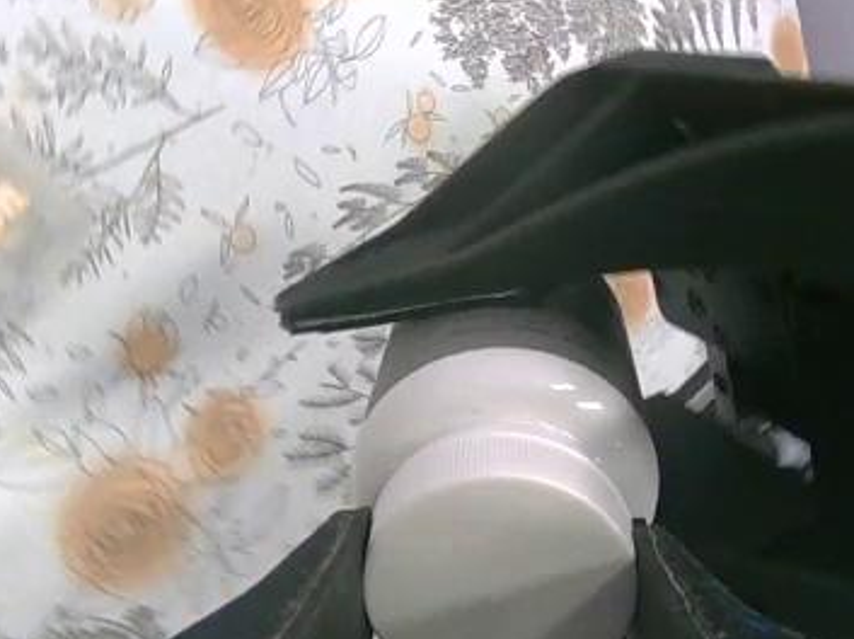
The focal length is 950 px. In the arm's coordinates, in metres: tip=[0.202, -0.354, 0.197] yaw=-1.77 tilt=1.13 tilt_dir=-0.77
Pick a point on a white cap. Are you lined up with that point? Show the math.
White cap: at (499, 577)
Spot straight below the gripper: (502, 542)
Error right in the image ≈ -0.015 m
Error up in the image ≈ -0.003 m
Image right, in the arm's axes = (cos(yaw), sin(yaw)) = (cos(-1.77), sin(-1.77)) = (-0.198, -0.980)
Image up, in the arm's axes = (-sin(yaw), cos(yaw)) = (0.980, -0.198)
Move = error right × image right + error up × image up = -0.015 × (-0.198, -0.980) + (-0.003) × (0.980, -0.198) = (0.000, 0.015) m
Goal = tip + move = (0.202, -0.354) + (0.000, 0.015) = (0.202, -0.339) m
Distance to move = √(0.000² + 0.015²) = 0.015 m
Lined up (within 0.02 m)? 0.015 < 0.02, so yes
